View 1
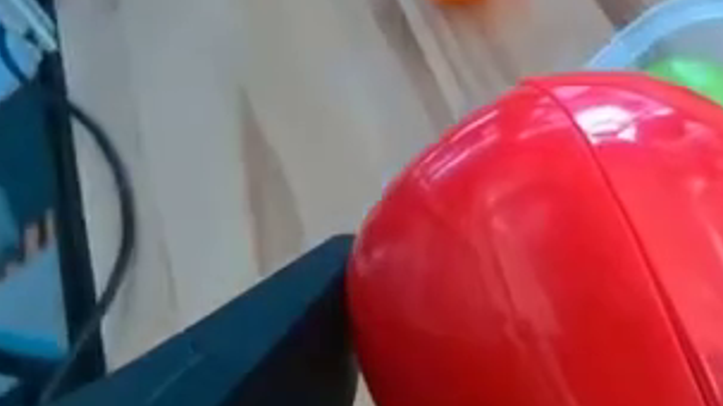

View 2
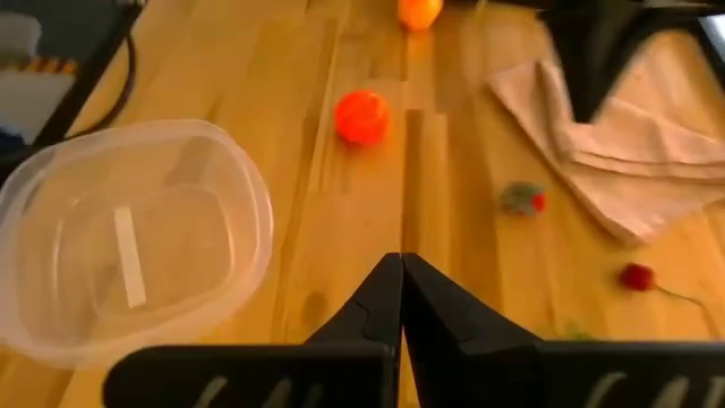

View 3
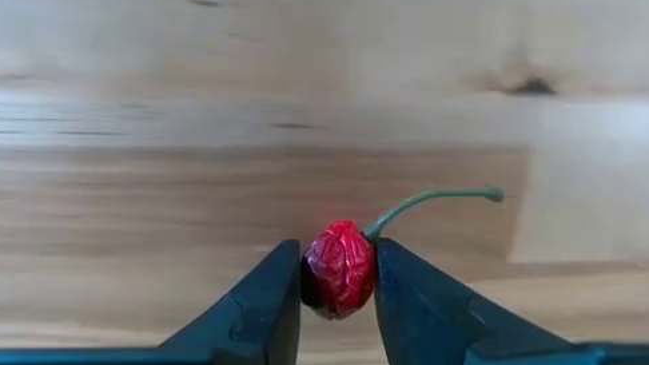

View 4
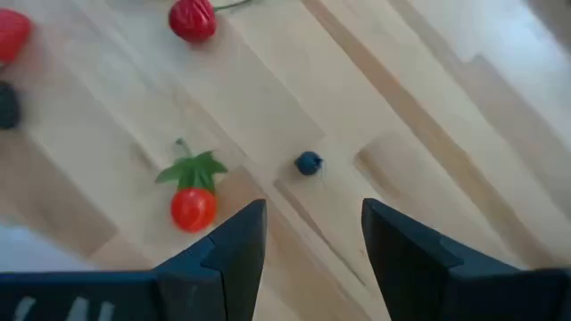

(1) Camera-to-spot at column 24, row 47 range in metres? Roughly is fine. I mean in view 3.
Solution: Measured from the camera, the spot at column 24, row 47 is 0.09m away.
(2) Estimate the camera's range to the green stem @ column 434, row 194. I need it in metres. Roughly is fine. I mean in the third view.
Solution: Looking through the camera, the green stem @ column 434, row 194 is about 0.12m away.
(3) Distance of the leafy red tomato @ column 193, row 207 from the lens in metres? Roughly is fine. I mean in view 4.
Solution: The image puts the leafy red tomato @ column 193, row 207 at a depth of 0.16m.
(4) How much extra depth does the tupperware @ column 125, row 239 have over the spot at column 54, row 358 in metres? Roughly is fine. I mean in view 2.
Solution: The additional distance from the camera to the tupperware @ column 125, row 239, beyond the spot at column 54, row 358, is 0.04m.
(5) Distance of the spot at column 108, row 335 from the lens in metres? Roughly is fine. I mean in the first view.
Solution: The distance from the camera to the spot at column 108, row 335 comes out to 0.44m.
